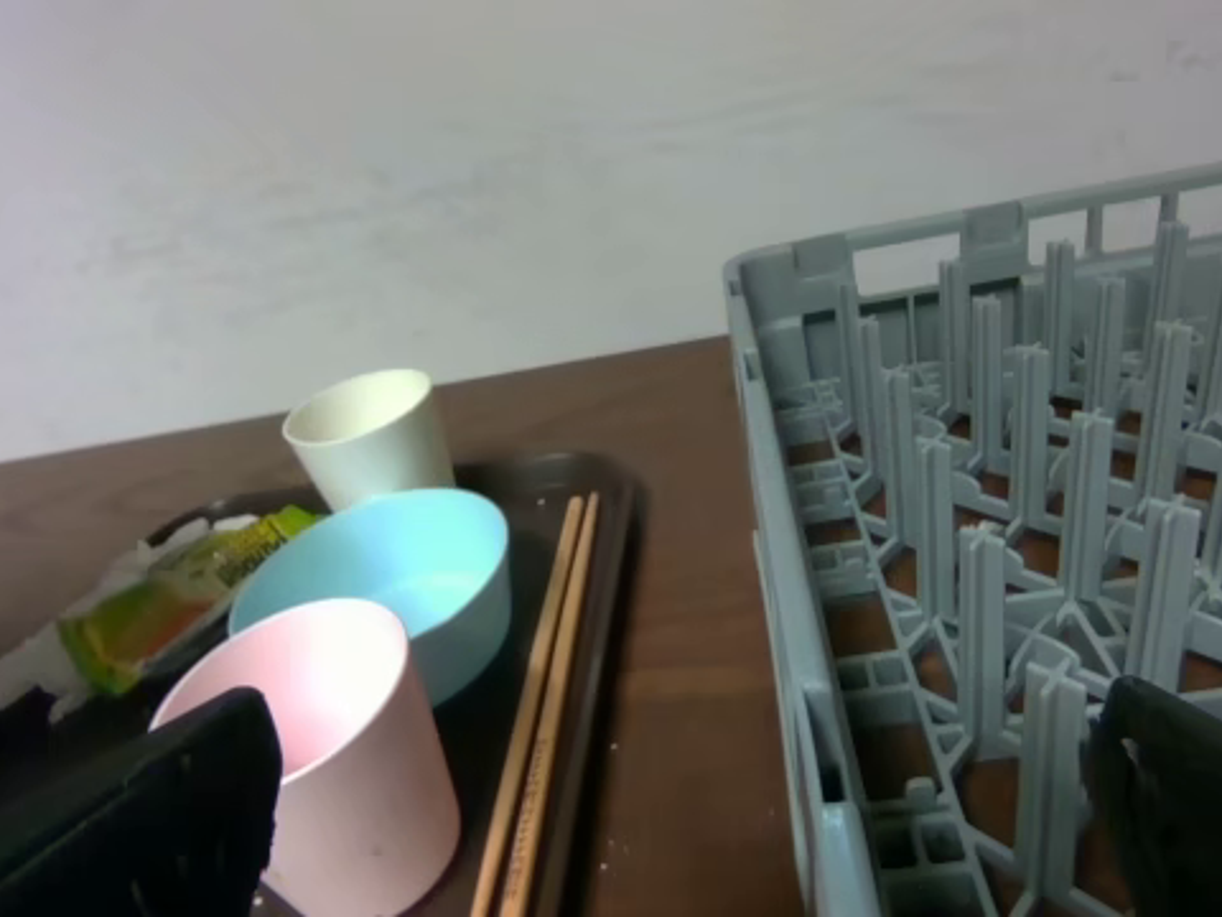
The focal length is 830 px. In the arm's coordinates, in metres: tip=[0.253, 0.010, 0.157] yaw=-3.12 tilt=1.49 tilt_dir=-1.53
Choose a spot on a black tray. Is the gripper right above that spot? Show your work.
Black tray: at (6, 752)
Spot straight below the gripper: below the picture
Error right in the picture ≈ -0.334 m
Error up in the picture ≈ 0.184 m
Picture right, in the arm's axes = (cos(yaw), sin(yaw)) = (cos(-3.12), sin(-3.12)) = (-1.000, -0.022)
Picture up, in the arm's axes = (-sin(yaw), cos(yaw)) = (0.022, -1.000)
Move = error right · picture right + error up · picture up = -0.334 · (-1.000, -0.022) + 0.184 · (0.022, -1.000) = (0.338, -0.177) m
New position = tip + move = (0.253, 0.010) + (0.338, -0.177) = (0.591, -0.167) m
Length of the move = √(0.338² + (-0.177)²) = 0.382 m
Lined up (within 0.02 m)? 0.382 ≥ 0.02, so no
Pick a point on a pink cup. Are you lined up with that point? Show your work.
Pink cup: at (367, 818)
Spot straight below the gripper: below the picture
Error right in the picture ≈ -0.107 m
Error up in the picture ≈ 0.081 m
Picture right, in the arm's axes = (cos(yaw), sin(yaw)) = (cos(-3.12), sin(-3.12)) = (-1.000, -0.022)
Picture up, in the arm's axes = (-sin(yaw), cos(yaw)) = (0.022, -1.000)
Move = error right · picture right + error up · picture up = -0.107 · (-1.000, -0.022) + 0.081 · (0.022, -1.000) = (0.109, -0.079) m
New position = tip + move = (0.253, 0.010) + (0.109, -0.079) = (0.362, -0.069) m
Length of the move = √(0.109² + (-0.079)²) = 0.135 m
Lined up (within 0.02 m)? 0.135 ≥ 0.02, so no
